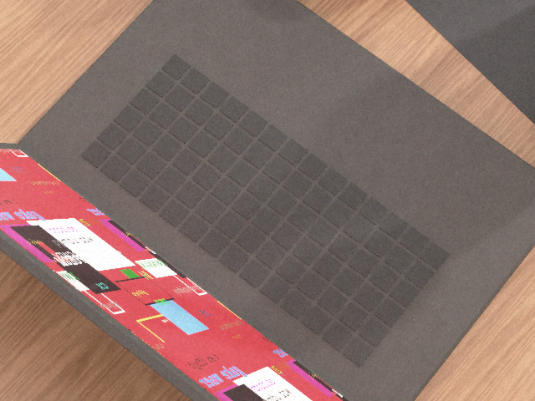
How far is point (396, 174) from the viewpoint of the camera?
1211 mm

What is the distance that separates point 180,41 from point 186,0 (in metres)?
0.037

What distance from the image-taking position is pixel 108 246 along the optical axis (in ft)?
3.630

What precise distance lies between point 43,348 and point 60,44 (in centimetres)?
24.8

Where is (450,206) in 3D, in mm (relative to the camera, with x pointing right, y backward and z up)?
(137, -1203, -5)

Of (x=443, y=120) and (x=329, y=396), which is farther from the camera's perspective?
(x=443, y=120)

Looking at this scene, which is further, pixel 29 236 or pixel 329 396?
pixel 329 396

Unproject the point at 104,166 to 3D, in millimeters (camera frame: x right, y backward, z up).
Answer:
(-122, -1202, 25)

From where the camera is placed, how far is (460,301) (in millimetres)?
1174

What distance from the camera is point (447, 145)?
1222mm

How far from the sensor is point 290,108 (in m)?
1.229

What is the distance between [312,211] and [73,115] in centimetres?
19.6

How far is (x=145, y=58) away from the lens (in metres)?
1.240

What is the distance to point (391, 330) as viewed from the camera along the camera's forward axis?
3.817 feet

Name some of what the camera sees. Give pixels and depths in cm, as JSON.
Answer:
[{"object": "laptop", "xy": [265, 207], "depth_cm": 119.6}]

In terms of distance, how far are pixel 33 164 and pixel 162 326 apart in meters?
0.225

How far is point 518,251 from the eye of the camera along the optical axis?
1.191 metres
